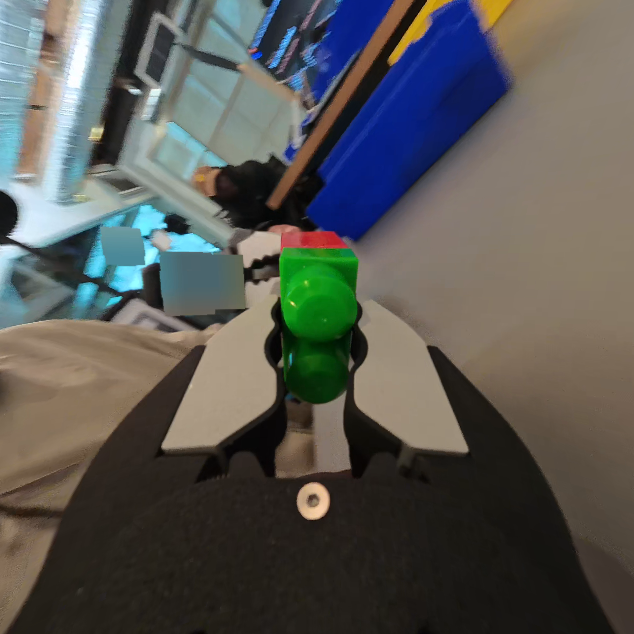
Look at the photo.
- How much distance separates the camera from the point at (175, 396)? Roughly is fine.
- The depth is 7 cm.
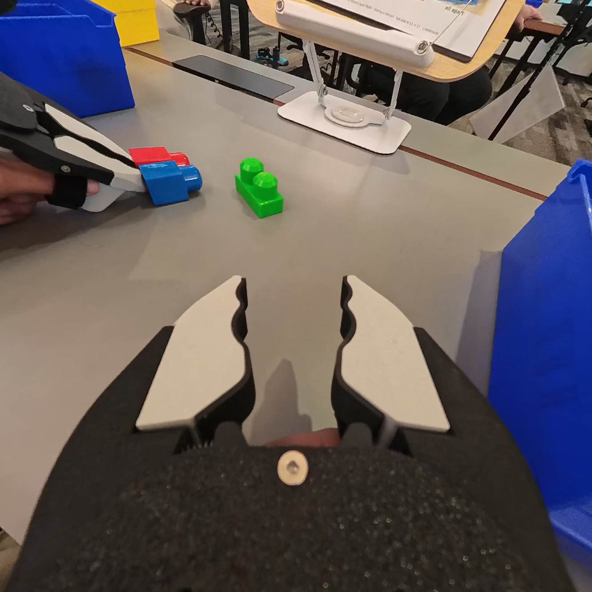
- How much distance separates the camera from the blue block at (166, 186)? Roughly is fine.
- The depth is 27 cm.
